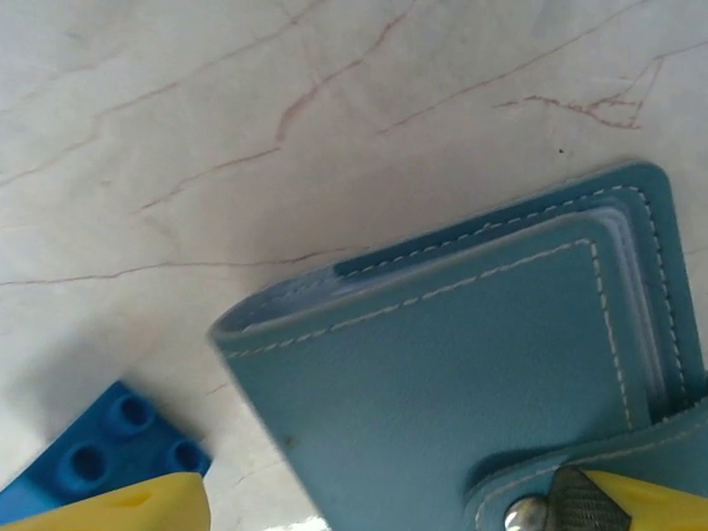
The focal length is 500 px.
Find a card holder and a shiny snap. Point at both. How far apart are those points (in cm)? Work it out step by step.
Card holder: at (459, 384), depth ≈ 8.1 cm
Shiny snap: at (526, 517), depth ≈ 9.0 cm
Gap in the image plane ≈ 2.9 cm
Depth gap = 9.0 - 8.1 = 0.9 cm
Total distance = √(gap in the image plane² + depth gap²) = √(2.9² + 0.9²) = 3.0 cm
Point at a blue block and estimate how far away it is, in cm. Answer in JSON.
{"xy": [103, 441], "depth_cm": 10.7}
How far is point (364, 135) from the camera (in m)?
0.084
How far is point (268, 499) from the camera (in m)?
0.131
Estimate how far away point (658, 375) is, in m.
0.087
